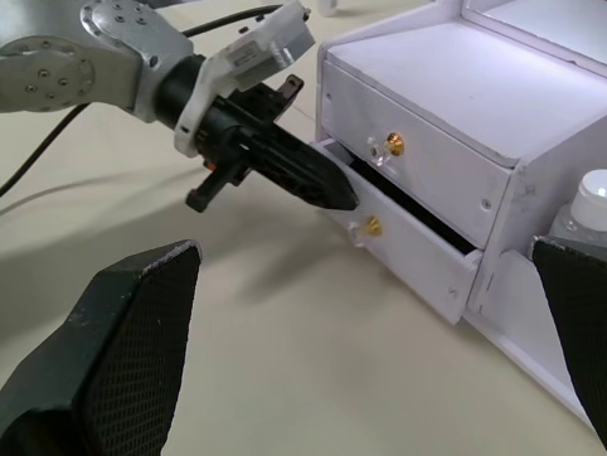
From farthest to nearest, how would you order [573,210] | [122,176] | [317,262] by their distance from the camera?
[122,176] → [317,262] → [573,210]

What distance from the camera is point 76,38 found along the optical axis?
0.27 meters

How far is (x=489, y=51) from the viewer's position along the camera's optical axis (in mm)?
325

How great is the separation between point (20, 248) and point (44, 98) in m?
0.13

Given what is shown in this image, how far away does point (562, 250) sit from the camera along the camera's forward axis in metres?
0.09

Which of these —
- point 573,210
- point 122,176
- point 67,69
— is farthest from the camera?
point 122,176

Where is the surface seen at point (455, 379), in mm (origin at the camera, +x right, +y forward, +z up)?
(86, 280, -86)

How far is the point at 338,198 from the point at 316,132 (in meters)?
0.07

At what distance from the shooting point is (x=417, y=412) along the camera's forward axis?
0.872ft

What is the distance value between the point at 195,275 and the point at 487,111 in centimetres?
20.9

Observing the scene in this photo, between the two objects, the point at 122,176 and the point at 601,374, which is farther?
the point at 122,176

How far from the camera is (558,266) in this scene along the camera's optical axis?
92mm

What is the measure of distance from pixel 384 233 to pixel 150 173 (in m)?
0.21

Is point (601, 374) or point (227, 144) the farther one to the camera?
point (227, 144)

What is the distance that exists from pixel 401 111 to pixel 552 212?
0.322 ft

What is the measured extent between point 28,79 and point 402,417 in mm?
274

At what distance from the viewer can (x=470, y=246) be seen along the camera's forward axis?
0.888ft

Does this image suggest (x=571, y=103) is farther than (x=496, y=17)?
No

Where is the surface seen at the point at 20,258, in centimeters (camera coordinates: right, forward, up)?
(-19.7, 35.0, -2.2)

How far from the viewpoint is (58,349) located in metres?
0.06

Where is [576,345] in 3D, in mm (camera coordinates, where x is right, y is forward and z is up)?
(48, 86, -21)

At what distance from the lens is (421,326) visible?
1.008 feet

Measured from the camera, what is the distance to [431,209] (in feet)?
0.91
